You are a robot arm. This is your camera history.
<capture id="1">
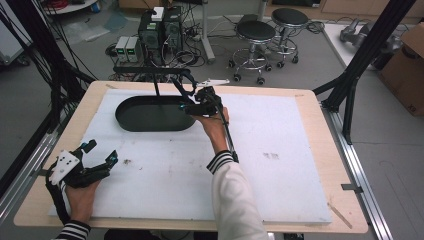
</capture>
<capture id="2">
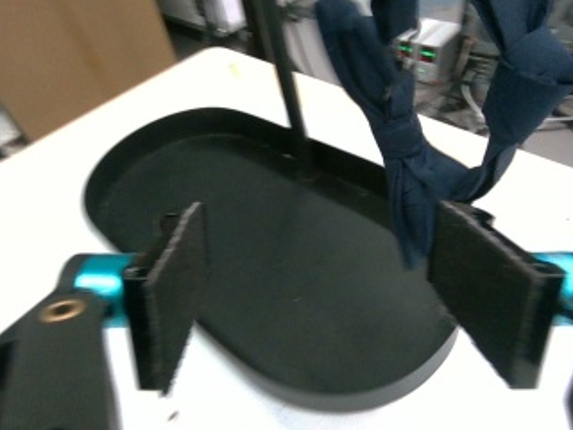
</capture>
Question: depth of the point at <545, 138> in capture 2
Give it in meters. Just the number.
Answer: 1.275

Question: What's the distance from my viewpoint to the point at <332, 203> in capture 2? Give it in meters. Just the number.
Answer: 0.281

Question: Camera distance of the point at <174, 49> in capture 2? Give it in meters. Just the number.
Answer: 2.119

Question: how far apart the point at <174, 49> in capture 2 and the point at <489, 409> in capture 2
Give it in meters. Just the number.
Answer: 2.292

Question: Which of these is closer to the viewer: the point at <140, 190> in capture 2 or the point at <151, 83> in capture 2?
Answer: point at <140, 190> in capture 2

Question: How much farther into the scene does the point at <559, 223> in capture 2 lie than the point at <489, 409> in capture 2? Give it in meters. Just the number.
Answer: 0.064

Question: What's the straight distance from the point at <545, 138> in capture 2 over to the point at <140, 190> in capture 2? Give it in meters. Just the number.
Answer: 1.372

